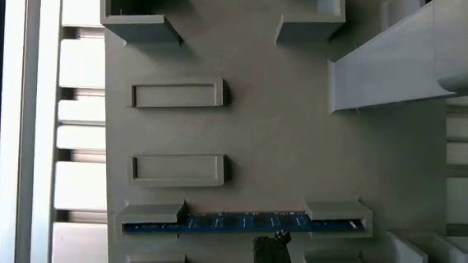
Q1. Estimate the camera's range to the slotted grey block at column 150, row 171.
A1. About 195 mm.

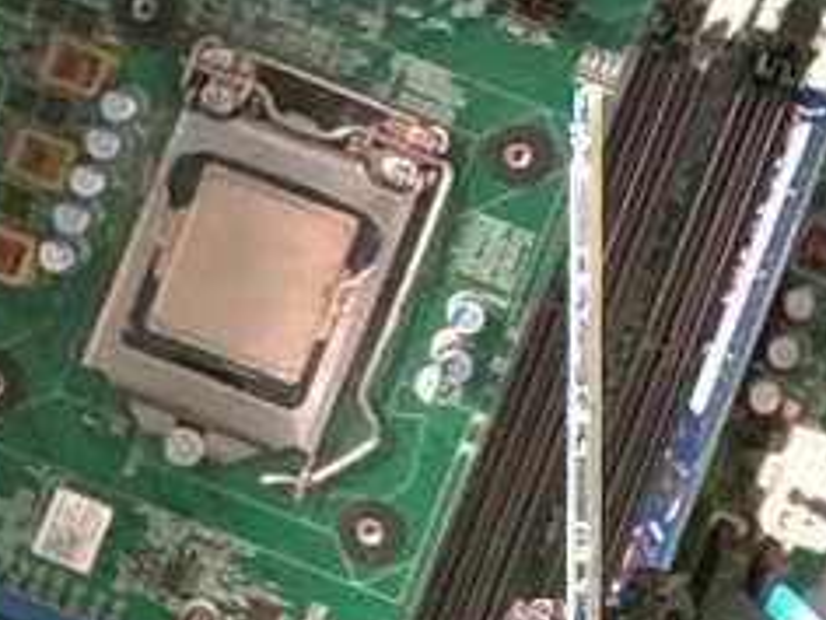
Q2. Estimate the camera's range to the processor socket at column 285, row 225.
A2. About 254 mm.

